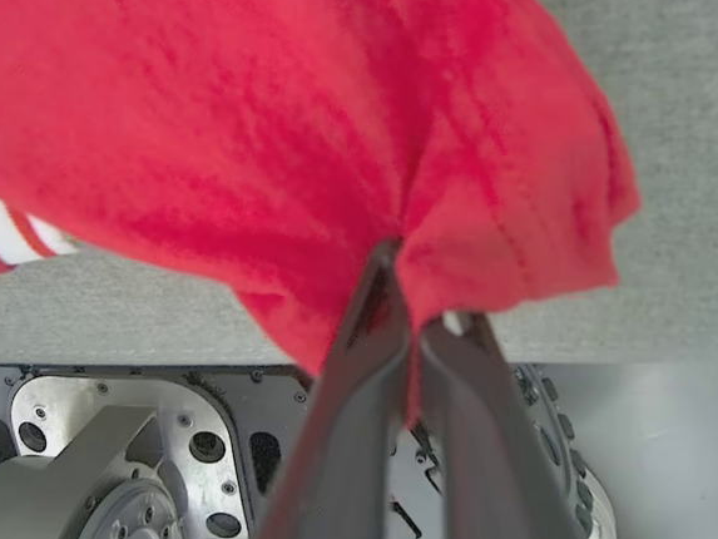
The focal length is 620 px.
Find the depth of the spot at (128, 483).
393 mm.
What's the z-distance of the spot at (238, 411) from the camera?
415 mm.
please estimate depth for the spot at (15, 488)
362 mm.
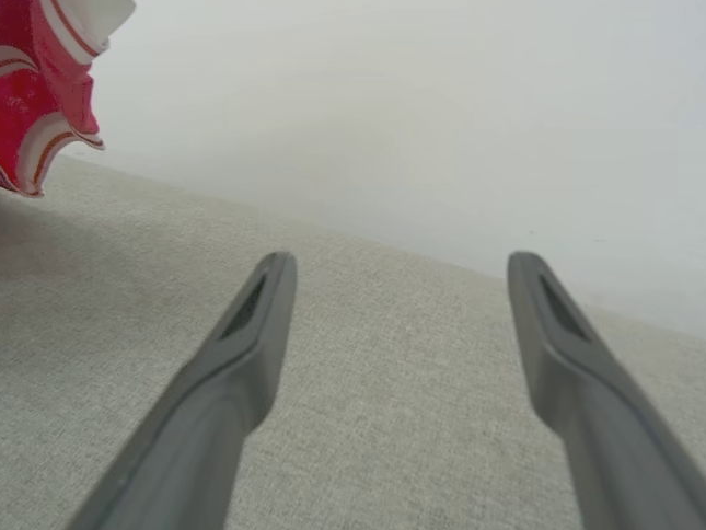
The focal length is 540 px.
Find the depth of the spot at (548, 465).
248 mm.
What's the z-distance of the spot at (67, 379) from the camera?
270 mm.
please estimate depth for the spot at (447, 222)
609 mm.
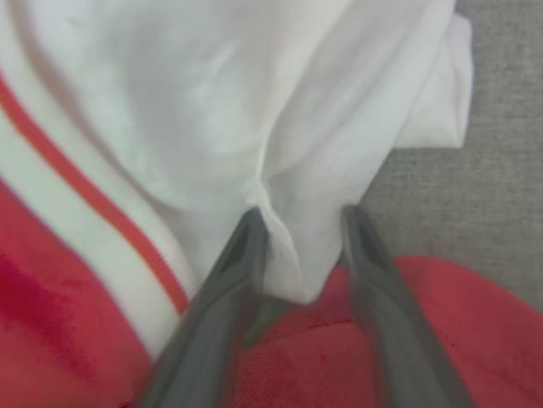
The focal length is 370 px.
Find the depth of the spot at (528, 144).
72 mm.
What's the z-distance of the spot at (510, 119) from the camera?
73 mm.
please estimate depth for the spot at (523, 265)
75 mm.
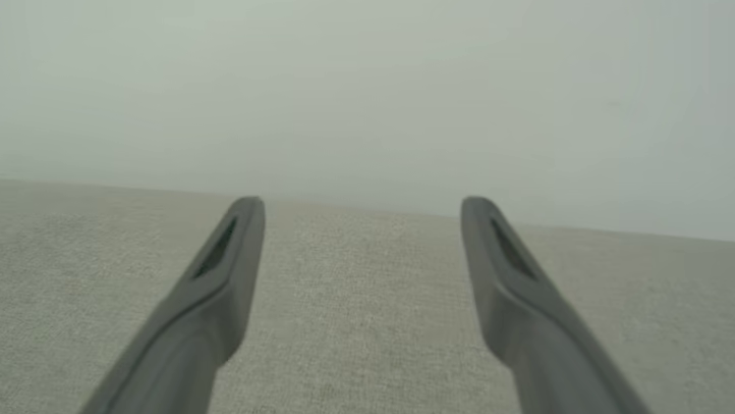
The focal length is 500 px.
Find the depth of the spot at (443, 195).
652 mm.
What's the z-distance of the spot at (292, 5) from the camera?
578 mm.
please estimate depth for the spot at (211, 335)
81 mm.
